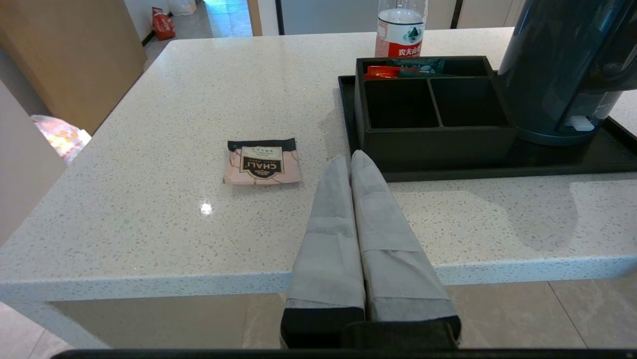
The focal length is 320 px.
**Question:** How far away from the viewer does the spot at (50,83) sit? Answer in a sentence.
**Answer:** Relative to the camera, the spot at (50,83) sits at a depth of 5.6 feet.

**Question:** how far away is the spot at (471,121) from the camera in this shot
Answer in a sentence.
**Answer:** Along the camera's viewing axis, the spot at (471,121) is 1.3 feet out.

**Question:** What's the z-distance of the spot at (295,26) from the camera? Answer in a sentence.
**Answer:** The spot at (295,26) appears at a camera distance of 5.3 feet.

